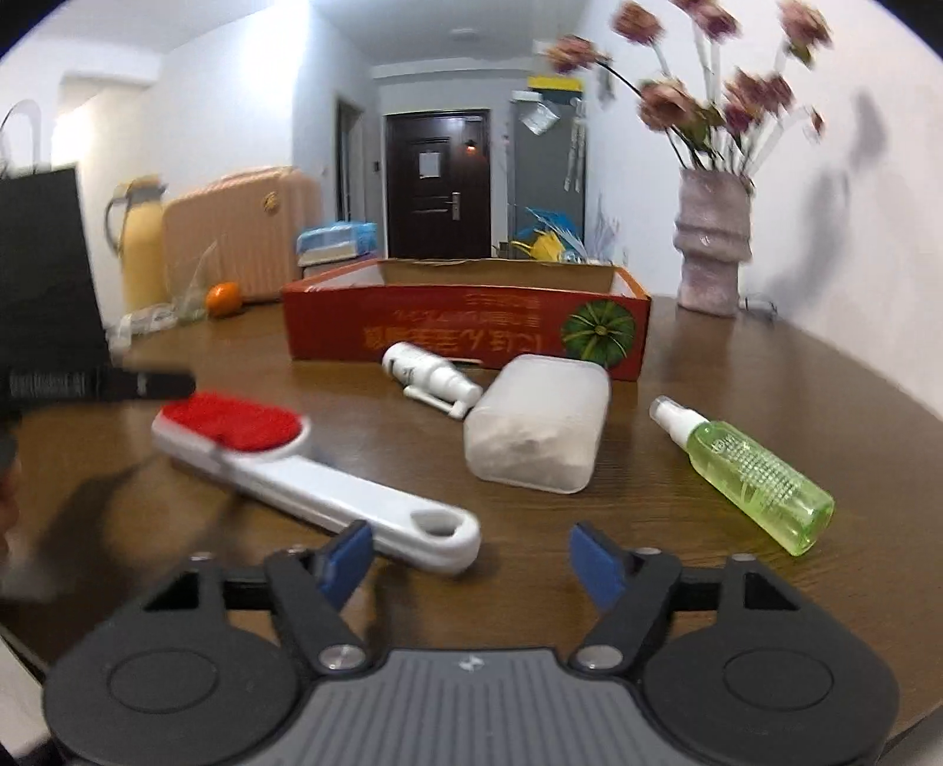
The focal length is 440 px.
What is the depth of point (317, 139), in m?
2.671
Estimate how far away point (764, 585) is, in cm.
7.3
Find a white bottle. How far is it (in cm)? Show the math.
Location: (430, 379)
Opposite edges: (420, 401), (441, 357)
Apparent size = sqrt((441 - 420)^2 + (401 - 357)^2) = 49 px
Actual size ≈ 3.4 cm
Depth = focal length * actual size / apparent size = 440 * 3.4 / 49 = 30.5 cm
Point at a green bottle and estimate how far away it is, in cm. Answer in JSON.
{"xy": [751, 477], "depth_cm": 17.5}
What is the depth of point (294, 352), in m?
0.398
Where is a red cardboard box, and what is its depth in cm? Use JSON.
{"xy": [489, 312], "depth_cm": 34.1}
